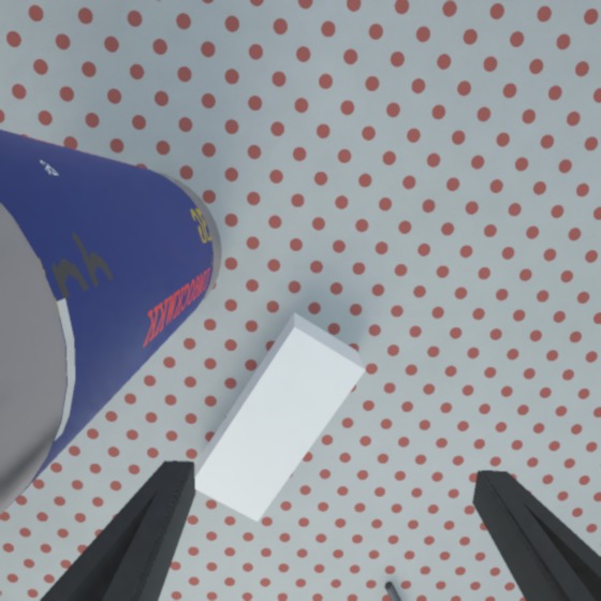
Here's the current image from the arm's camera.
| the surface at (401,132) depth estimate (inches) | 5.2 |
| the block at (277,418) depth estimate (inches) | 5.2 |
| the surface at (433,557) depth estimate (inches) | 6.6 |
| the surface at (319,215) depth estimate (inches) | 5.4 |
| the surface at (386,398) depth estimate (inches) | 6.0 |
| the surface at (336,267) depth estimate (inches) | 5.5 |
